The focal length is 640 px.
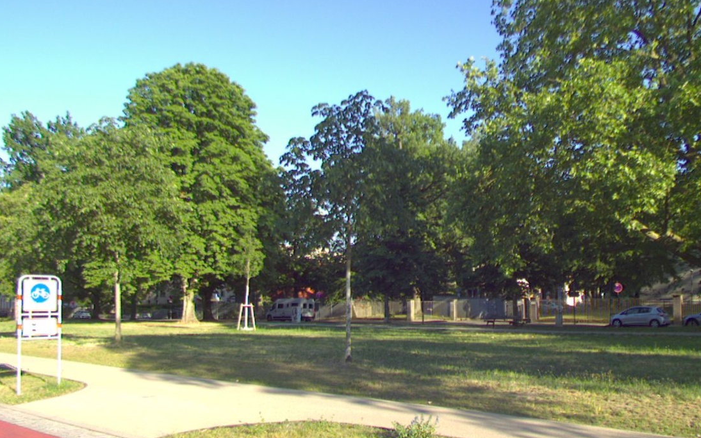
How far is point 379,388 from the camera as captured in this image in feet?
35.0

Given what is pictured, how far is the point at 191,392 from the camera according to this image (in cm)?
1141

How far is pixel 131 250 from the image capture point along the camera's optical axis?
2222 centimetres

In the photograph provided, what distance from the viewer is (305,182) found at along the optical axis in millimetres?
13794

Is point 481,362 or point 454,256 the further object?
point 454,256

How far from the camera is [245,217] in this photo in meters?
47.6

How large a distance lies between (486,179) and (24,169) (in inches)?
2673

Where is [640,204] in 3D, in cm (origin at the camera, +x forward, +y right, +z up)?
(2116, 978, 47)

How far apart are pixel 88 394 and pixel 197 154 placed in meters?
38.1

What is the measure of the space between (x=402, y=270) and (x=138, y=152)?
2440cm

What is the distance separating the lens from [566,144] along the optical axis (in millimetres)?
23328

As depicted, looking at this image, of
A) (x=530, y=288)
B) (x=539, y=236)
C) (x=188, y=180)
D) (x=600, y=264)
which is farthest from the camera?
(x=600, y=264)

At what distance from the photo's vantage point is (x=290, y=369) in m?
13.1

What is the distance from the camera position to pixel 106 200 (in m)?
20.3

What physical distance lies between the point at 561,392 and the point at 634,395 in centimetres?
100

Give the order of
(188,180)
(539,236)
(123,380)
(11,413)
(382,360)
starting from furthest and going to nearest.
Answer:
(188,180) > (539,236) > (382,360) > (123,380) > (11,413)

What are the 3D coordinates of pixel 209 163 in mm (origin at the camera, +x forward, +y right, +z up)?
(50373, -10715, 4093)

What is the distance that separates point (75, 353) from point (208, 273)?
25831 mm

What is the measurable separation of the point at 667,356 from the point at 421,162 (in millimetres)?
7662

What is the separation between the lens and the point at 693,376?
10750mm

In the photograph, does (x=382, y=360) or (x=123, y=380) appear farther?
(x=382, y=360)

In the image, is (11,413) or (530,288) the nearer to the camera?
(11,413)

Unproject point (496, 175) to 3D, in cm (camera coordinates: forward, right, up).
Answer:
(2700, 618, 178)
